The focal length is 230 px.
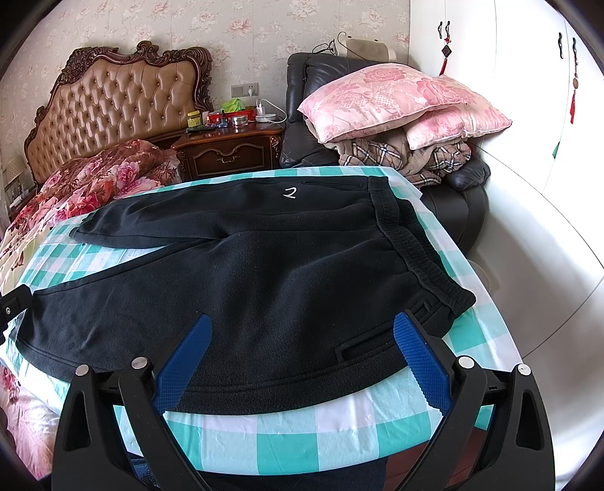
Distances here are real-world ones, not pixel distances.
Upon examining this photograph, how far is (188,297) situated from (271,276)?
118 mm

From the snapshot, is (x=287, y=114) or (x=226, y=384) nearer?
(x=226, y=384)

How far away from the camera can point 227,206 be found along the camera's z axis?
42.0 cm

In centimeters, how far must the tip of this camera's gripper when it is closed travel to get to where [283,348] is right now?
11.4

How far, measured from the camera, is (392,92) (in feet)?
1.98

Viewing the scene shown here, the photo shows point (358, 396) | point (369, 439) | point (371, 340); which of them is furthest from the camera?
point (371, 340)

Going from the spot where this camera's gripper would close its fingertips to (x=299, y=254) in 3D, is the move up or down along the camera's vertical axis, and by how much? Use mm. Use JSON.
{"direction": "up", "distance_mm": 32}

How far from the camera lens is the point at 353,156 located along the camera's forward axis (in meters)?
0.71

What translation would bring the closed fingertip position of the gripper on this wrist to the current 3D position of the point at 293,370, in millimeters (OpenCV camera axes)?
(-11, 80, 78)

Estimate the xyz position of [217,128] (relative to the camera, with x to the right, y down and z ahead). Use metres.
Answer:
(-0.473, -0.676, 1.099)

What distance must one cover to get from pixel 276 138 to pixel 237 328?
1.04 metres

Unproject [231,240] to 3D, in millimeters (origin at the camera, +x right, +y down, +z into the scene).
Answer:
(-105, -15, 329)

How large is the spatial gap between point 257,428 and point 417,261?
0.28m

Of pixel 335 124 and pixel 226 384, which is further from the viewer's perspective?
pixel 335 124

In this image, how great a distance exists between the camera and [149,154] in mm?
981

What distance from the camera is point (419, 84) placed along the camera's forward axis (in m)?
0.56

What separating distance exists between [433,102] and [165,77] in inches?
57.37

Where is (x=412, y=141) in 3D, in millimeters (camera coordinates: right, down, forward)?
(394, -397, 708)

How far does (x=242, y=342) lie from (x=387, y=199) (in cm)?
32.9

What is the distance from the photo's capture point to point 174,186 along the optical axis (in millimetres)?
564

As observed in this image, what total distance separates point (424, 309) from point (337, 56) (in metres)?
1.32

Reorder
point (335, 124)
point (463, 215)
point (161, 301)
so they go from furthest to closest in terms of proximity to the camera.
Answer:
point (463, 215) → point (335, 124) → point (161, 301)

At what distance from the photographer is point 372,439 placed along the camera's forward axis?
0.523 ft

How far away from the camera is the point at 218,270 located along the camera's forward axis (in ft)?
1.00

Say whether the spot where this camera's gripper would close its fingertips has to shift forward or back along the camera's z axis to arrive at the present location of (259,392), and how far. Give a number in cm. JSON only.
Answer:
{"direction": "forward", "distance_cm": 6.5}

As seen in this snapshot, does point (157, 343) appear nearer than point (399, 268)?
Yes

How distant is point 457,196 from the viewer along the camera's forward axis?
0.78 metres
